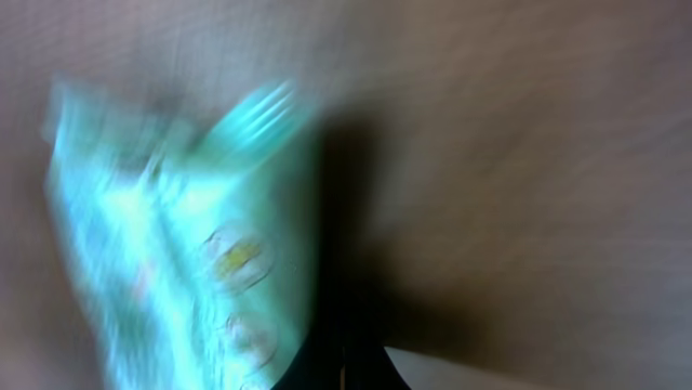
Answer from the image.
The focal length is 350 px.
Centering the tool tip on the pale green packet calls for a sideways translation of 46 millimeters left.
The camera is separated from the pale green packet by 101 millimeters.
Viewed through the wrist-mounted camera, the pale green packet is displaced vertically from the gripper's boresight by 26 millimeters up.
